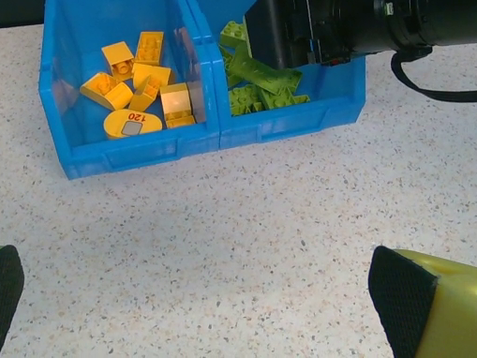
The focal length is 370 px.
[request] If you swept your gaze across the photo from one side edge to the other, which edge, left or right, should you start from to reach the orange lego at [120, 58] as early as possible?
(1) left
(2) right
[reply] 1
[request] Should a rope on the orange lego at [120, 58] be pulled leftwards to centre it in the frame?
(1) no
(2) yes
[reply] 1
